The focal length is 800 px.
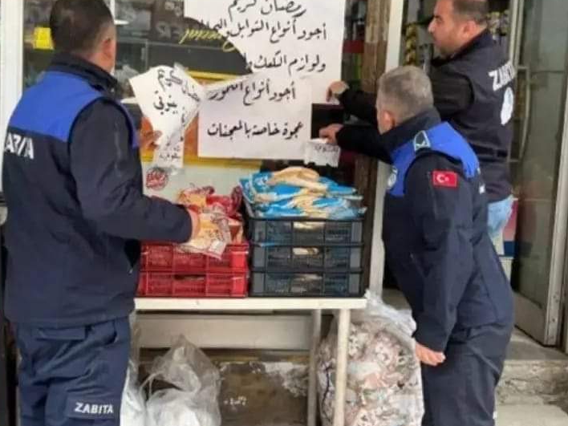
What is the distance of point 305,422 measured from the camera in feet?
11.9

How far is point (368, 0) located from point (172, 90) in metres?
1.08

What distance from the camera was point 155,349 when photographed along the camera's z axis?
11.5 feet

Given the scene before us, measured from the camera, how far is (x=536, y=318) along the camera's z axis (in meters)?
4.13

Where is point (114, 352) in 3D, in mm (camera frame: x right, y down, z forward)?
(-509, 419, 2380)

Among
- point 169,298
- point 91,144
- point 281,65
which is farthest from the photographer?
point 281,65

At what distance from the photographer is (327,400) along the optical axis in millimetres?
3288

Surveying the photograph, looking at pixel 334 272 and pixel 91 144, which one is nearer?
pixel 91 144

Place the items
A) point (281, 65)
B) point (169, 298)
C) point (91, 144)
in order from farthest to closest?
point (281, 65), point (169, 298), point (91, 144)

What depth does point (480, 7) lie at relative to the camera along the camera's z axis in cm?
304

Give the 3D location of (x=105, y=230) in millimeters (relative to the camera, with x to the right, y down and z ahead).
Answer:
(-498, 49, 2205)

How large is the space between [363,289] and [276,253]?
0.36 metres

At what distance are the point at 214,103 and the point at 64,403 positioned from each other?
4.71 ft

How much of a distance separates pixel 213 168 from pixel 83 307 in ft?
4.05

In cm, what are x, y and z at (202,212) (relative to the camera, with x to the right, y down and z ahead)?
(-30, 0, 290)

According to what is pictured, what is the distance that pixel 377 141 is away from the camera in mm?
3018

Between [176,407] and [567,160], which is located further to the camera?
[567,160]

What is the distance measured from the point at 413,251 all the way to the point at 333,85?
949 millimetres

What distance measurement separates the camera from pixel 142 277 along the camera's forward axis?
2791mm

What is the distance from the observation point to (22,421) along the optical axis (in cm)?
249

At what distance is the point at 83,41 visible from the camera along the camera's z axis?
2.26m

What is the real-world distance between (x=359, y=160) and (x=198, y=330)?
1.03 metres

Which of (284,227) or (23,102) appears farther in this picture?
(284,227)
